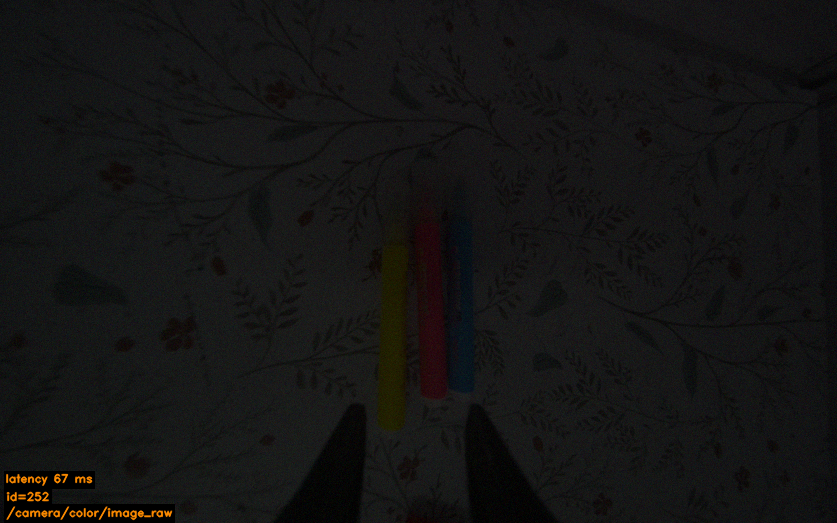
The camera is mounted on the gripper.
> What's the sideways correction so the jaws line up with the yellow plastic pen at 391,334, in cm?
1 to the left
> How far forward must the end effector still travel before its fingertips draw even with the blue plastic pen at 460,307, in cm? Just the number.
8
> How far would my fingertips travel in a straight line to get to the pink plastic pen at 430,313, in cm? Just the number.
7
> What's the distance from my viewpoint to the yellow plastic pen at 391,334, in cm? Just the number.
16
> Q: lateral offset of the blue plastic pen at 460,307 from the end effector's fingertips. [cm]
3 to the right
